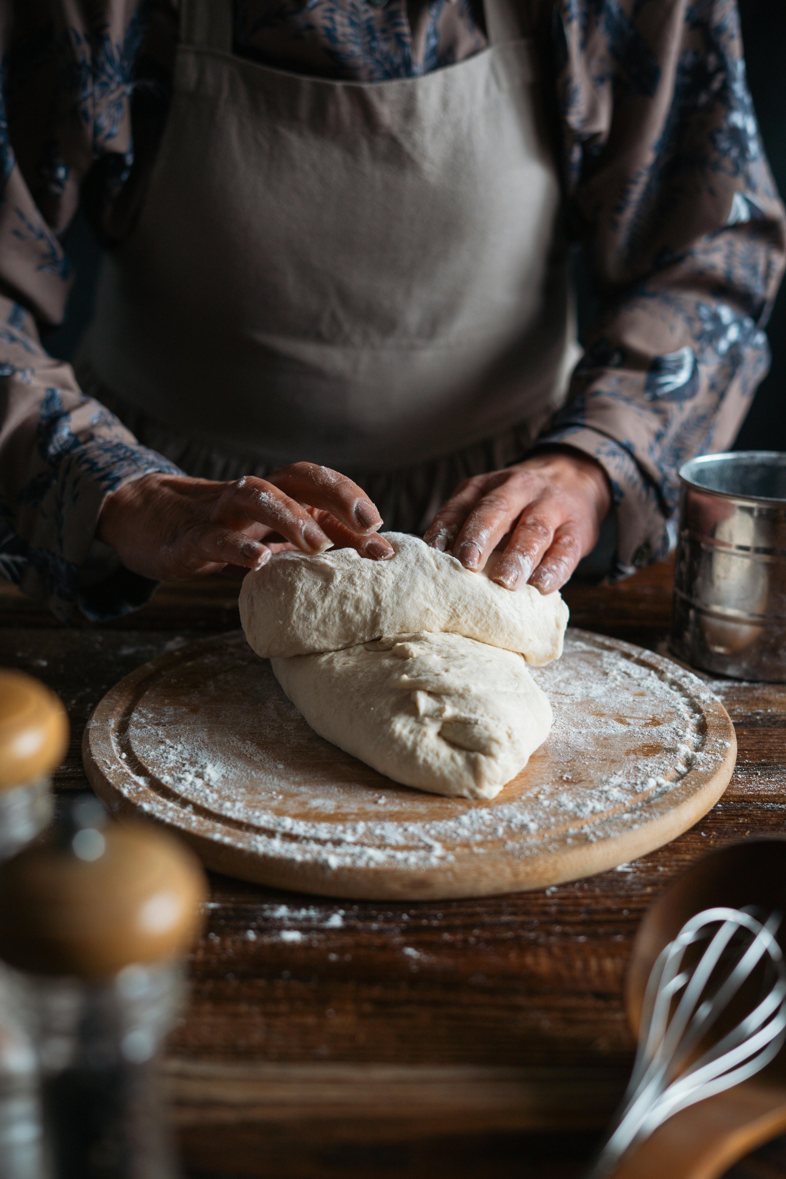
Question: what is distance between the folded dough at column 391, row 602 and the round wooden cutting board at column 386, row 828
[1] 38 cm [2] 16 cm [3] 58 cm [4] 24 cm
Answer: [2]

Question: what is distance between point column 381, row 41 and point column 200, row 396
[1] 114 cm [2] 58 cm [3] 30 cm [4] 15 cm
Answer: [3]

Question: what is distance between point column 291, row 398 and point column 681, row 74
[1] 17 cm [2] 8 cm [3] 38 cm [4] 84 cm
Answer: [3]

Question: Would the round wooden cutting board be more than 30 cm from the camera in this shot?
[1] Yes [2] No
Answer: [1]

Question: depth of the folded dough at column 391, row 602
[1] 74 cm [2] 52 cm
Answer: [1]

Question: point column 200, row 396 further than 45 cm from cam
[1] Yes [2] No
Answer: [1]

